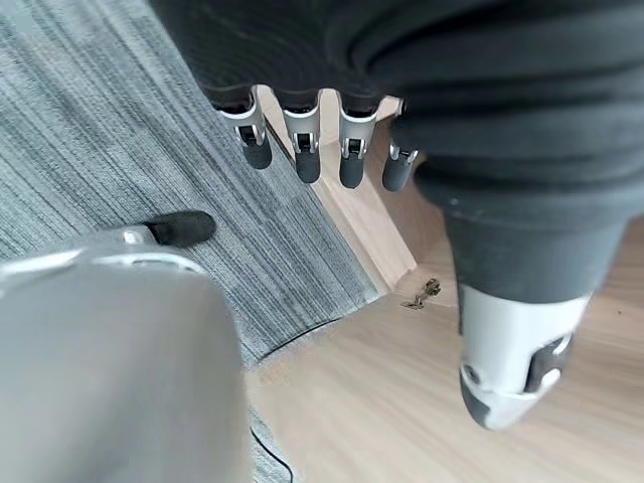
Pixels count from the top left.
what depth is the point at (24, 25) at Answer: 17.7 inches
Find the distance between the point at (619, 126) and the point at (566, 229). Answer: 0.7 inches
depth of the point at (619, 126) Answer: 1.8 inches
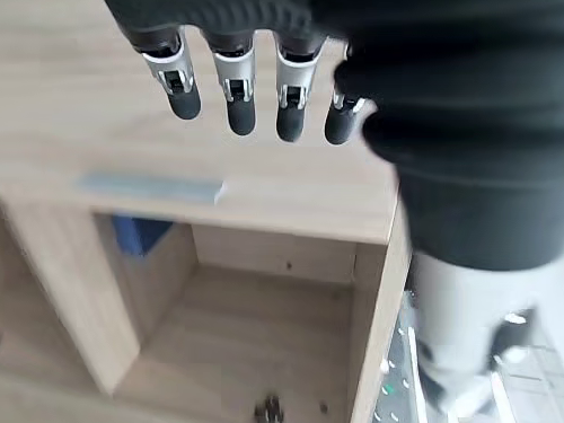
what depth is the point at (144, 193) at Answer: 11.9 inches
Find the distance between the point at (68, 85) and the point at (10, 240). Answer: 26.4 inches
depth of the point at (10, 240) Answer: 29.7 inches
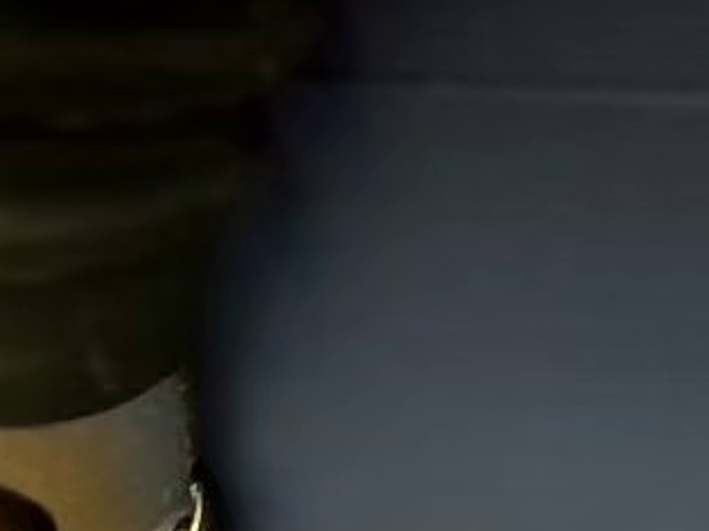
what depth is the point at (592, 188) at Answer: 2.2 inches
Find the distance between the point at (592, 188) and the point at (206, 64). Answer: 2.0 inches
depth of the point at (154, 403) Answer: 3.0 inches
